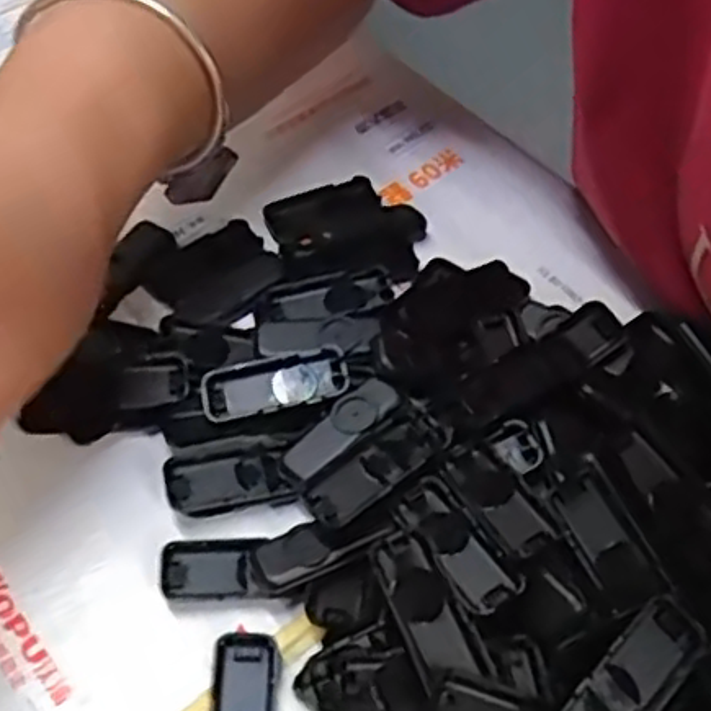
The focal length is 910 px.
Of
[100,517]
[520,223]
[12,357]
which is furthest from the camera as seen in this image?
[520,223]

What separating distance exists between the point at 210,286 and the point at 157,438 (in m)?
0.06

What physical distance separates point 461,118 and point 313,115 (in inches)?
2.56

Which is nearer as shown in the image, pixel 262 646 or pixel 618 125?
pixel 262 646

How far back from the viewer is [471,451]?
0.28 m

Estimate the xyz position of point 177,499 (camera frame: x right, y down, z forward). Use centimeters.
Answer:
(-5.4, 4.4, 27.7)

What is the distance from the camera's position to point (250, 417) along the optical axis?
0.951 ft

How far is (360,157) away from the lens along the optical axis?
380mm

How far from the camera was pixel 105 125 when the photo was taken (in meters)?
0.25

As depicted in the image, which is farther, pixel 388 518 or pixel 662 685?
pixel 388 518

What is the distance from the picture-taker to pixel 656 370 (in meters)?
0.32

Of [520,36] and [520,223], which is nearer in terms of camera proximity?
[520,223]

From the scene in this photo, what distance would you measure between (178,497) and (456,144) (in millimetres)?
197

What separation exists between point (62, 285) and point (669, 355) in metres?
0.21

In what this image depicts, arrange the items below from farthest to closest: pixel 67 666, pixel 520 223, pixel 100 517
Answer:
pixel 520 223 > pixel 100 517 > pixel 67 666

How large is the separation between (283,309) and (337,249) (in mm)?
34

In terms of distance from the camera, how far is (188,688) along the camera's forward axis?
0.26 m

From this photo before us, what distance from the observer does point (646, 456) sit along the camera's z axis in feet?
0.95

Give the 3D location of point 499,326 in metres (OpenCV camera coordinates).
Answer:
(0.051, -0.010, 0.323)

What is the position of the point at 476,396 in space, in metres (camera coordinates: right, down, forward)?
(0.039, 0.013, 0.292)

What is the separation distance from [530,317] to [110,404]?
149 mm

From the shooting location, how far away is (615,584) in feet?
0.84

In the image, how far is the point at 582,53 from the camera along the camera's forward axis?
0.29 metres
